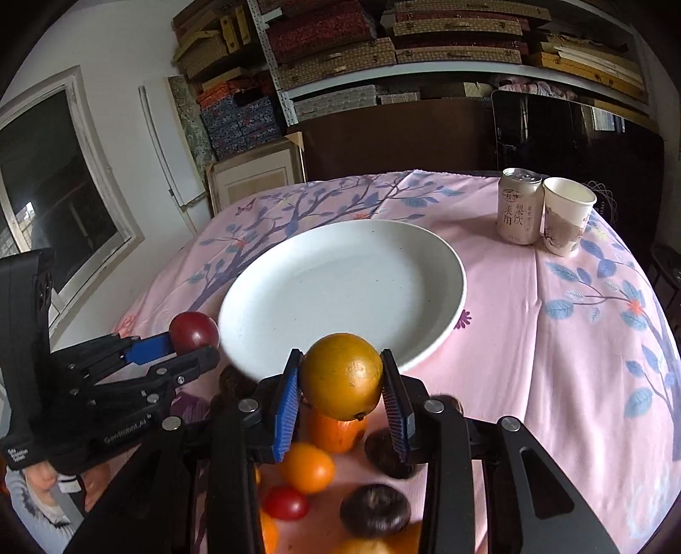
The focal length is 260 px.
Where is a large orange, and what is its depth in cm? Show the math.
Position in the image: (341, 368)
Edges: (299, 374), (381, 379)
Size in pixels = sqrt((381 - 299)^2 + (379 - 374)^2) = 82 px
True size: about 3.3 cm
Depth = focal length * true size / size in pixels = 260 * 3.3 / 82 = 10.5 cm
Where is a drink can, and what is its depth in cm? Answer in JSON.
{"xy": [521, 191], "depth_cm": 24.0}
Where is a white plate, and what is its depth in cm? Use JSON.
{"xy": [388, 283], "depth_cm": 28.3}
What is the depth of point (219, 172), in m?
1.269
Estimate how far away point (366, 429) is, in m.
0.177
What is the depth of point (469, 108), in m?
0.763
